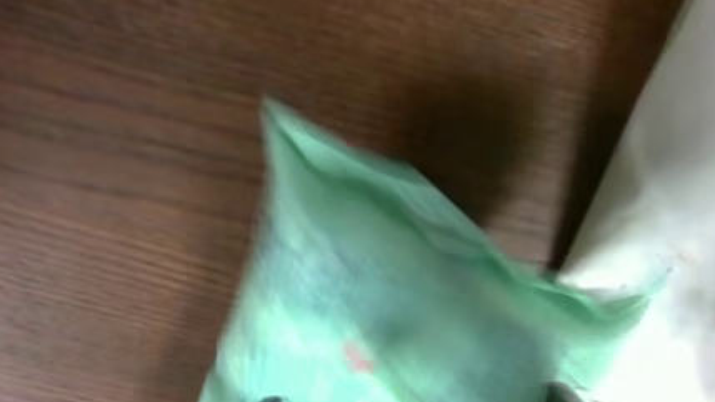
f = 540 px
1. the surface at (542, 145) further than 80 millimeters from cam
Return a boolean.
true
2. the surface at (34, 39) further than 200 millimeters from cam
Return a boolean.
false
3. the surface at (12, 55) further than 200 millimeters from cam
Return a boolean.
false
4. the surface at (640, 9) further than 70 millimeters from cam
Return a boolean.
true
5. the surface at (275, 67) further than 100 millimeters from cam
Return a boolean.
true
